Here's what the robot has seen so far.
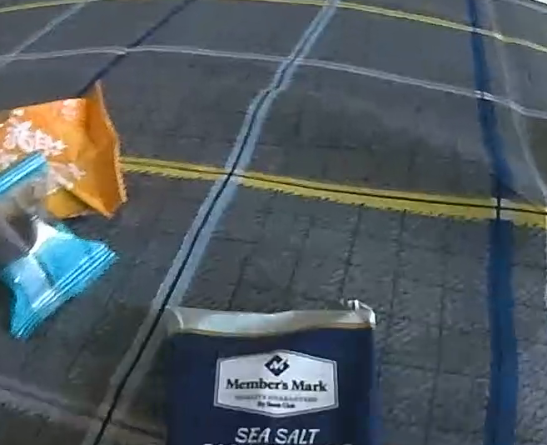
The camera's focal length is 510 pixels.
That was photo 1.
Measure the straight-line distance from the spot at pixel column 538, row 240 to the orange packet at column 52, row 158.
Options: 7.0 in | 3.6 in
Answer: 7.0 in
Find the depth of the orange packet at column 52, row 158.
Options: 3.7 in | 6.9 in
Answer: 6.9 in
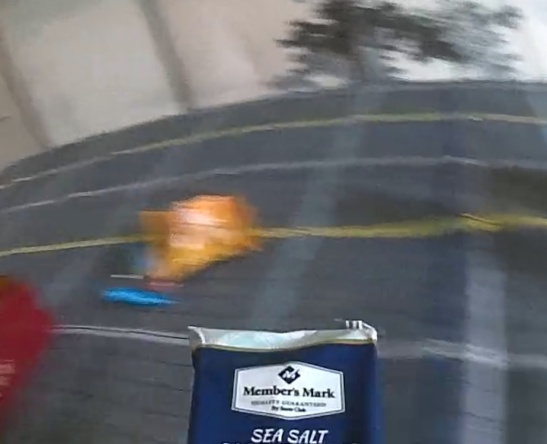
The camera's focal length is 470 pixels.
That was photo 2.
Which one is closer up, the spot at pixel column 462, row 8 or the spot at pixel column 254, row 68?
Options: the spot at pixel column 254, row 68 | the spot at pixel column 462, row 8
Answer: the spot at pixel column 462, row 8
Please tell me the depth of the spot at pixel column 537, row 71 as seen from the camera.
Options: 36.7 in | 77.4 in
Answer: 36.7 in
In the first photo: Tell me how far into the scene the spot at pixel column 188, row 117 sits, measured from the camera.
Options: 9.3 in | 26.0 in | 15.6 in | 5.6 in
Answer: 9.3 in
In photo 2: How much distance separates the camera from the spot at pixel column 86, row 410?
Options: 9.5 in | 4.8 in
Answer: 9.5 in
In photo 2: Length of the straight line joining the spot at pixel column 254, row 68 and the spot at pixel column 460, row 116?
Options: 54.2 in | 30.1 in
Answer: 30.1 in
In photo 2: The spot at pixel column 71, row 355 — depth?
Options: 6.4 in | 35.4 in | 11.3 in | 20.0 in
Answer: 11.3 in
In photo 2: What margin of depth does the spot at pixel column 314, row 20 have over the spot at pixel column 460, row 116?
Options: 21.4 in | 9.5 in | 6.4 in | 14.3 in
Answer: 21.4 in
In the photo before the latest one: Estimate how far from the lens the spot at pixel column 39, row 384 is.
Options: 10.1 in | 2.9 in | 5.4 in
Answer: 5.4 in
